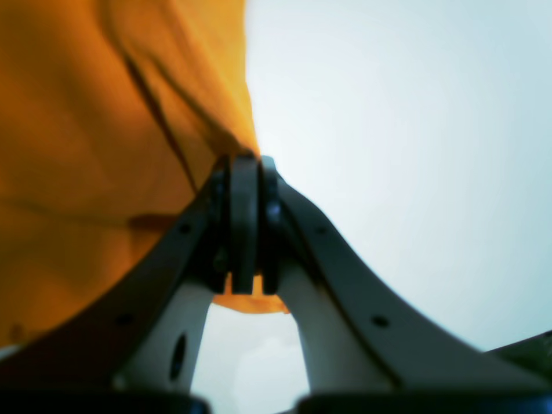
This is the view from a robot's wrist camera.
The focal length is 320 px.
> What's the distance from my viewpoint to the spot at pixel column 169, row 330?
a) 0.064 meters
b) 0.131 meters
a)
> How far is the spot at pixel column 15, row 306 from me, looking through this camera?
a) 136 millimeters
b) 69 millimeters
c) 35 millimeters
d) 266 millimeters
a)
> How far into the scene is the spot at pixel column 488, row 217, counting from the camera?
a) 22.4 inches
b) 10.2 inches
b)
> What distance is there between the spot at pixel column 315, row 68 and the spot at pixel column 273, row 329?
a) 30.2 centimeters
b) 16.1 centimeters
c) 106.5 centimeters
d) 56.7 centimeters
b)
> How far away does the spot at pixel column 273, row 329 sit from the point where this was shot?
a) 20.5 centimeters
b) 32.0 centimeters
a)
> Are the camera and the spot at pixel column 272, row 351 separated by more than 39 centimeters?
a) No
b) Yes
a)
